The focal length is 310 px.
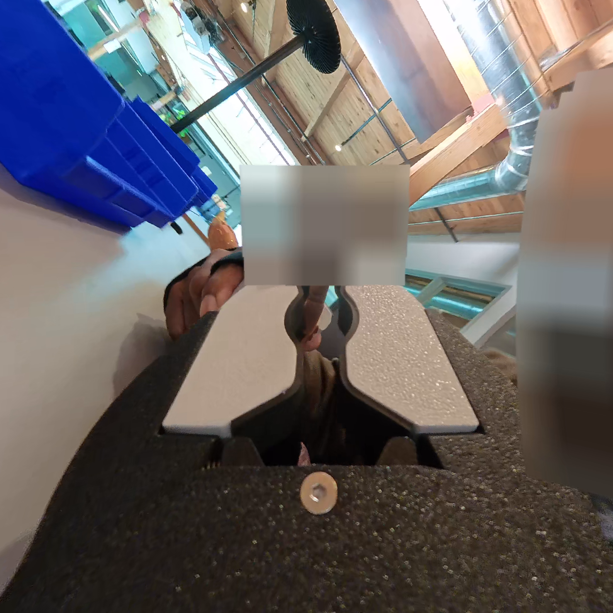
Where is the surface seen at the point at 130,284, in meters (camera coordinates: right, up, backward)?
(-0.160, 0.022, -0.293)

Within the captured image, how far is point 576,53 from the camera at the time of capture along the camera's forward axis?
5.175 feet

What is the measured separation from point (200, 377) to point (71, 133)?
0.268 metres

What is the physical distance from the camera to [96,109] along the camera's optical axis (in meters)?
0.234

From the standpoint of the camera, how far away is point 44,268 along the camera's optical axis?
200 mm

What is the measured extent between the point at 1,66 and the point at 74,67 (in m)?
0.054

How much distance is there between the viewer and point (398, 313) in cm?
9.2

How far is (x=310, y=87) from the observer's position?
4643mm

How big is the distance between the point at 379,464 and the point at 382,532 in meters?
0.012

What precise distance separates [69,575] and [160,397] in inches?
1.21

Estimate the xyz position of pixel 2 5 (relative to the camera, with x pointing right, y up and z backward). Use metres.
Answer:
(-0.226, 0.226, -0.226)

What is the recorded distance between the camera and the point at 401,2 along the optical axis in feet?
6.231

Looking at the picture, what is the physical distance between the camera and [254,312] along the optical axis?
0.312 feet

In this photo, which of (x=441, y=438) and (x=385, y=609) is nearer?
(x=385, y=609)

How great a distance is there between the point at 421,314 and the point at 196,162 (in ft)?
3.262

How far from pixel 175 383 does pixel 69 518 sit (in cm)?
2.7

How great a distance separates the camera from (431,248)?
409.4cm

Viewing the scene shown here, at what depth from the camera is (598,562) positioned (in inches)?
1.84

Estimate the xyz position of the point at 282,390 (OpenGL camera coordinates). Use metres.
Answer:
(-0.005, -0.019, -0.073)
